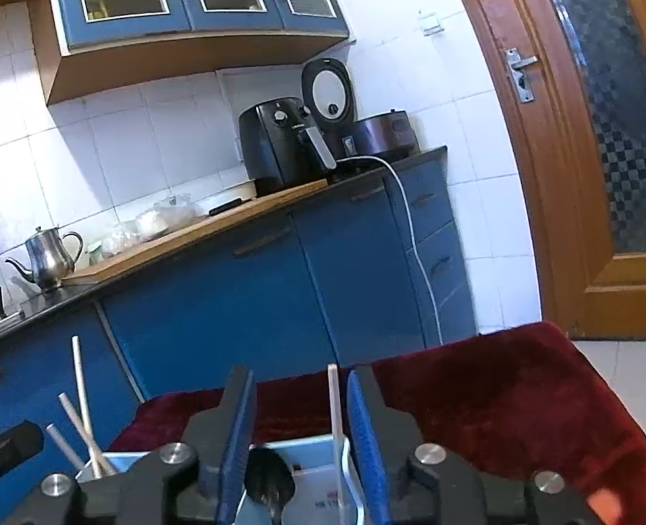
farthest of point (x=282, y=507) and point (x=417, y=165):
point (x=417, y=165)
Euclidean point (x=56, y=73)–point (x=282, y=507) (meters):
1.072
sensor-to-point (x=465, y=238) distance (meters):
1.489
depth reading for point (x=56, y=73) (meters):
0.779
